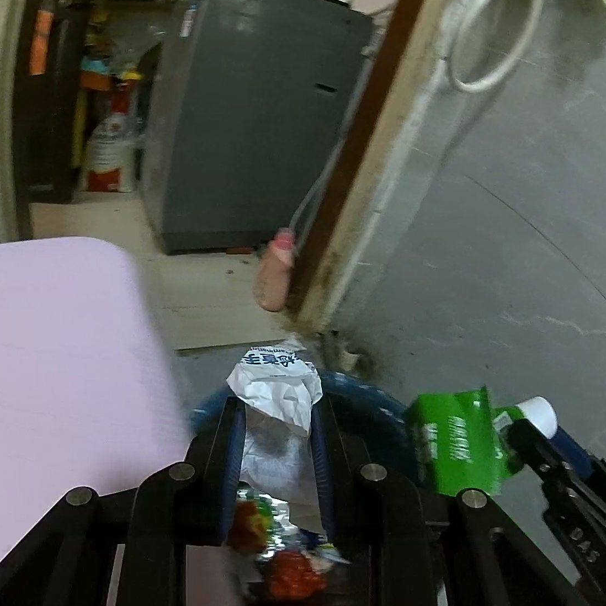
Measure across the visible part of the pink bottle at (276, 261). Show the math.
Actual span ≈ 23.3 cm
Edge pixels: (266, 310), (284, 228)
Span in the image = sqrt((284 - 266)^2 + (310 - 228)^2) = 84 px
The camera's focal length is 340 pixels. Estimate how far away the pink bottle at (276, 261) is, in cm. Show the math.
Depth = focal length * actual span / span in the image = 340 * 23.3 / 84 = 94.3 cm
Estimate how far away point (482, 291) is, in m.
0.55
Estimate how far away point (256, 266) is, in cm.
108.9
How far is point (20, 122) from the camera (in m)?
0.37
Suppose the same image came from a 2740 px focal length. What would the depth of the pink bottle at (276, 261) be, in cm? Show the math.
Depth = focal length * actual span / span in the image = 2740 * 23.3 / 84 = 760.0 cm
